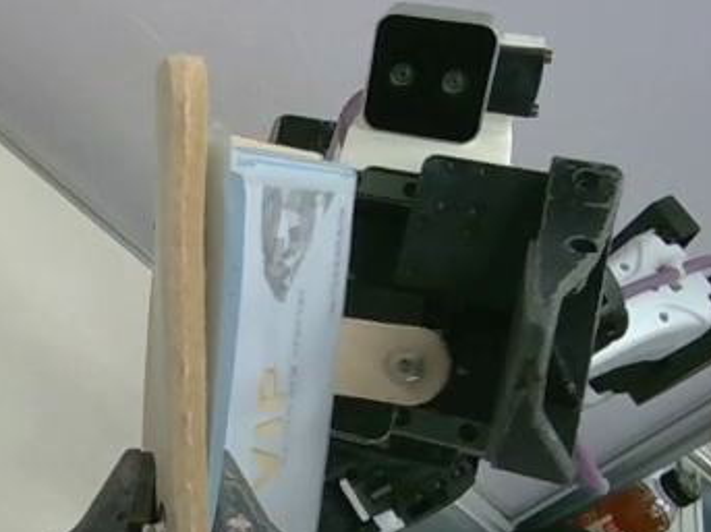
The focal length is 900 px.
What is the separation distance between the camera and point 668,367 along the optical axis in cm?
57.4

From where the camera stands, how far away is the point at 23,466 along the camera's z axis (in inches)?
26.29

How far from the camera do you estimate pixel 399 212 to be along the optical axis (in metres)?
0.303

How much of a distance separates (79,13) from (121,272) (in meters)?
0.267

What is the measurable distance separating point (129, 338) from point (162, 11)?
1.055 ft

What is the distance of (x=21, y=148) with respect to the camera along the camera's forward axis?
0.965 meters

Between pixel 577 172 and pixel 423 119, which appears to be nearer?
pixel 577 172

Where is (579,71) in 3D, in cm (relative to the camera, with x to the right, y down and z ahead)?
(18.2, -16.2, 82.3)

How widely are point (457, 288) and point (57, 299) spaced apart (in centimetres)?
60.7

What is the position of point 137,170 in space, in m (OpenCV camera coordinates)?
(-0.239, -0.104, 0.964)

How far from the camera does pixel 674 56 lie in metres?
0.802

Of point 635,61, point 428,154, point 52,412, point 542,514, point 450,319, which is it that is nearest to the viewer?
point 450,319

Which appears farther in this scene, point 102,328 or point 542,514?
point 542,514

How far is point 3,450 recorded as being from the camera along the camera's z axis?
2.182 feet

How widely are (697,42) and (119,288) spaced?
21.46 inches

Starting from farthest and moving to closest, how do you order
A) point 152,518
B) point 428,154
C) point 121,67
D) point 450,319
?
1. point 121,67
2. point 428,154
3. point 450,319
4. point 152,518

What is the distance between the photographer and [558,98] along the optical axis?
836mm

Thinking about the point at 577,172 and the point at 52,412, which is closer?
the point at 577,172

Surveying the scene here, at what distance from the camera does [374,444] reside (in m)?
0.268

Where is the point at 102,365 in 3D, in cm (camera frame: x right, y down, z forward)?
(-23.2, 9.0, 79.2)

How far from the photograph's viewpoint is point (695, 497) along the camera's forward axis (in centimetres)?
99.9

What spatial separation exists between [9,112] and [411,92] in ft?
2.509

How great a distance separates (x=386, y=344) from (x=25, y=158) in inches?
30.83
